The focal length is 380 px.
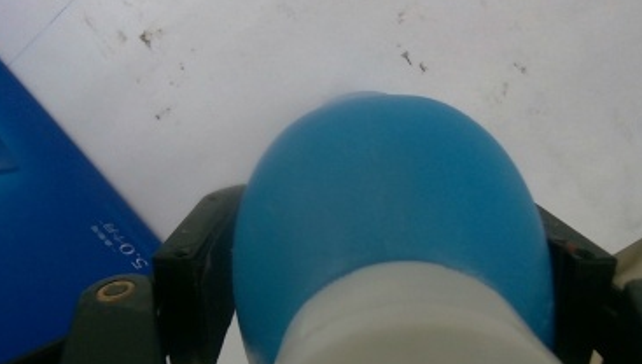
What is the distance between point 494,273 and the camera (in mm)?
72

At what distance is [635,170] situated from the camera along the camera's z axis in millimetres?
214

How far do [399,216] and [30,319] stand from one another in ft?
0.474

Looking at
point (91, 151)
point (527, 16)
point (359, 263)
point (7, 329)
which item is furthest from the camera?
point (91, 151)

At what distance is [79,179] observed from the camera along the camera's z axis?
20.1cm

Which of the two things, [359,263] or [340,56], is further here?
[340,56]

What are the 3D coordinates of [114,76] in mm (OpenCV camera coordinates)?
(-113, -58, 208)

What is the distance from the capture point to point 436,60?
0.201 meters

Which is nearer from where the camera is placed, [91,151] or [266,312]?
[266,312]

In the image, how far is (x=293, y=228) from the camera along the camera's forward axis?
7.6cm

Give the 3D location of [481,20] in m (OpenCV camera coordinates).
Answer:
(0.083, -0.084, 0.196)

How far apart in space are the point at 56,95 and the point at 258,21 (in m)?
0.120

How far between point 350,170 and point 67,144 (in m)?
0.199

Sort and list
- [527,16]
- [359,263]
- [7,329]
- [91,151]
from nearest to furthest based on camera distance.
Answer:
[359,263] → [7,329] → [527,16] → [91,151]

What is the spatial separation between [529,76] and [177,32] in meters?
0.189

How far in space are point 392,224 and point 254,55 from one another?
0.158m

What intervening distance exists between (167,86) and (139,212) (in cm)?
7.6

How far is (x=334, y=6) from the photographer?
0.643 feet

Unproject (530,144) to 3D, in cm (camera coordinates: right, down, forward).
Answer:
(11.8, -2.1, 21.1)

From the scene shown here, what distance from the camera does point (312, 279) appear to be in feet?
0.233

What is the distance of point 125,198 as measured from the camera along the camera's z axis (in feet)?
0.730

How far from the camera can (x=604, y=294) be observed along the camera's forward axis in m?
0.075
